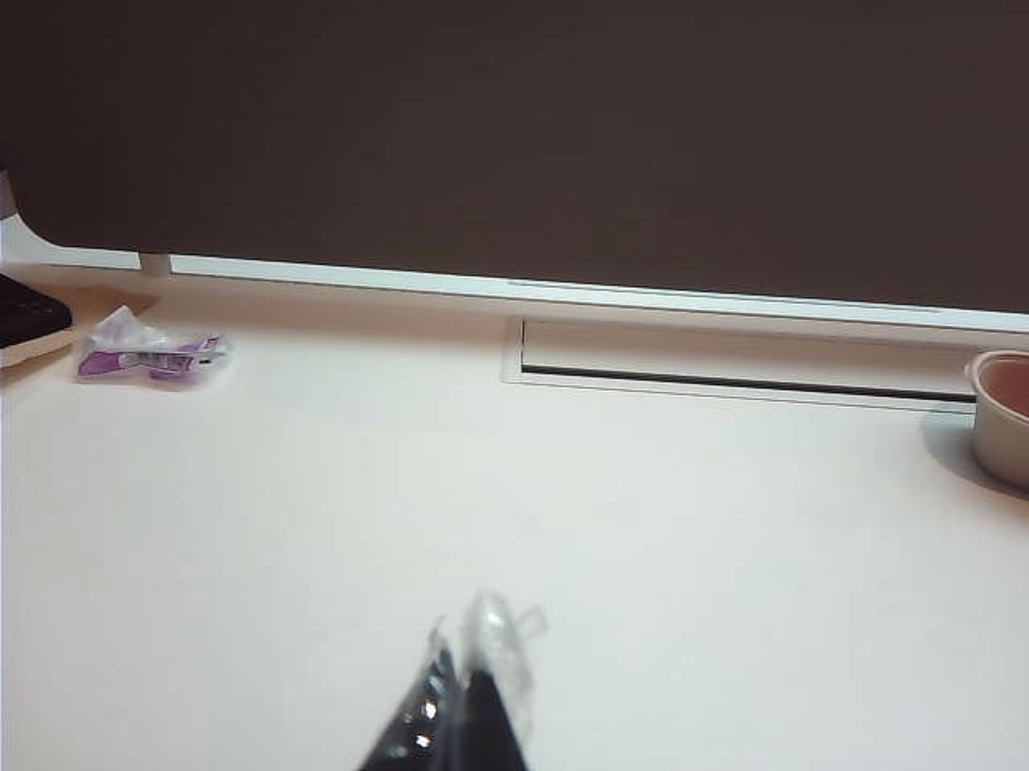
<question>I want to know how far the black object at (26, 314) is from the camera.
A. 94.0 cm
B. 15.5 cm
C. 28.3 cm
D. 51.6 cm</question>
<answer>D.</answer>
